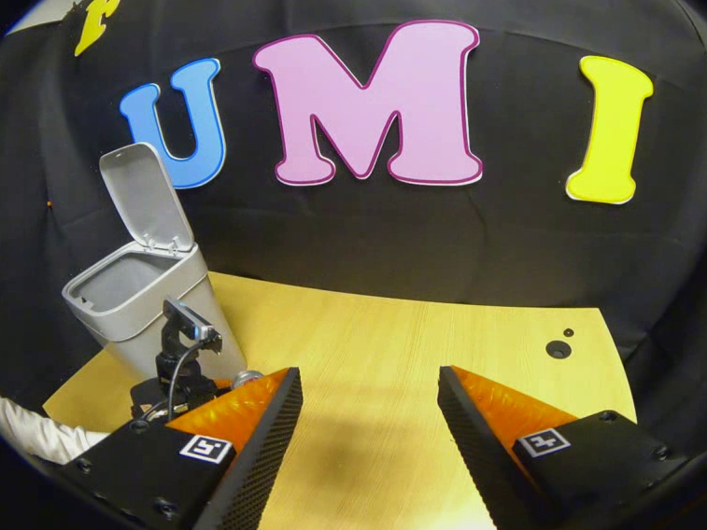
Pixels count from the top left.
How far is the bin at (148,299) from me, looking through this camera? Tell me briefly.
33.6 centimeters, roughly.

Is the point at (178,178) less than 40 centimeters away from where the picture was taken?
No

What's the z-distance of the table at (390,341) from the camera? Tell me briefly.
I'd estimate 58.9 centimeters.

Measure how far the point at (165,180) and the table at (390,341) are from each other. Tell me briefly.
Roughly 52.6 centimeters.

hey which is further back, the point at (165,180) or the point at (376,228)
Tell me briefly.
That would be the point at (376,228).

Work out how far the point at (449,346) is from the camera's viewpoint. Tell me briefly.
55.8 centimeters or so.

